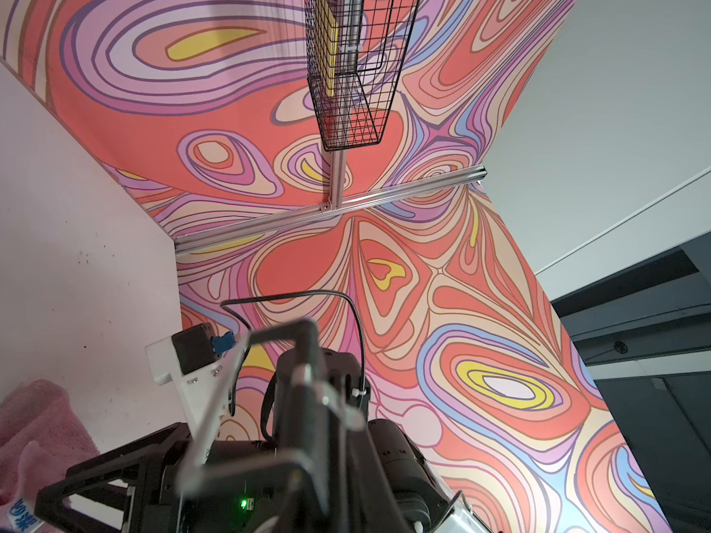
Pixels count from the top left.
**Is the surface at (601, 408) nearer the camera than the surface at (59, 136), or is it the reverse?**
The surface at (59, 136).

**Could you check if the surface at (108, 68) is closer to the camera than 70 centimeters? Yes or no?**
yes

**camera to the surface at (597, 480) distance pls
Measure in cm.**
It's roughly 70.5 centimeters from the lens.

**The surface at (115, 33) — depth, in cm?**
The camera is 37.2 centimeters from the surface at (115, 33).

